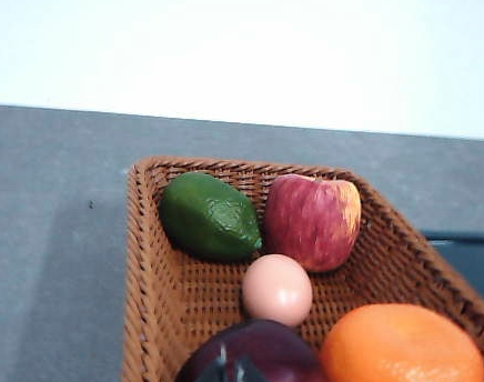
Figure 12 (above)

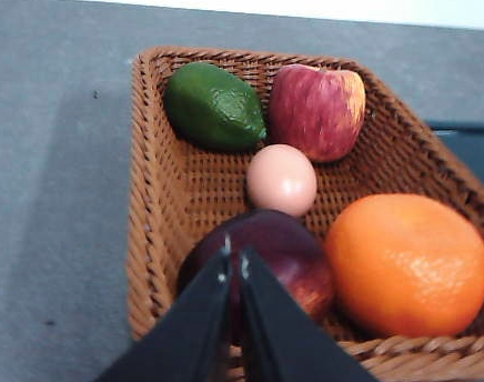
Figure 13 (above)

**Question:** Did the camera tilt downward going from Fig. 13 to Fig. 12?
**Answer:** no

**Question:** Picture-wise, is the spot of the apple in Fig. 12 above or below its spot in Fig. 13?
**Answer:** below

